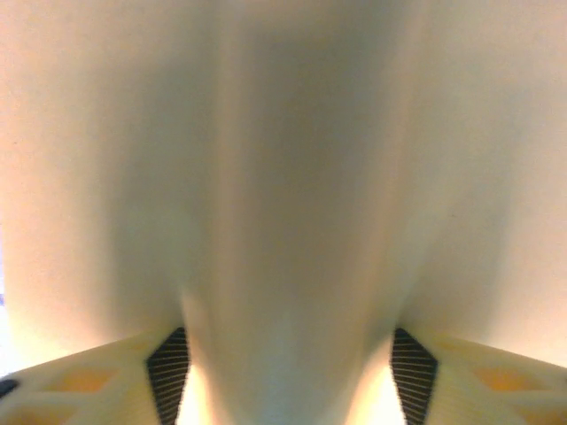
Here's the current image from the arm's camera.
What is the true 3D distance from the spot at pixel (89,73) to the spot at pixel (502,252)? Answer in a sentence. In the real scene, the spot at pixel (89,73) and the spot at pixel (502,252) are separated by 0.102m, point to point.
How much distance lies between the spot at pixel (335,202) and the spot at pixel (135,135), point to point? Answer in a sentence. The estimated distance from the spot at pixel (135,135) to the spot at pixel (335,202) is 0.047m.
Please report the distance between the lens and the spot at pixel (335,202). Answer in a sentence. The camera sees the spot at pixel (335,202) at a depth of 0.080m.
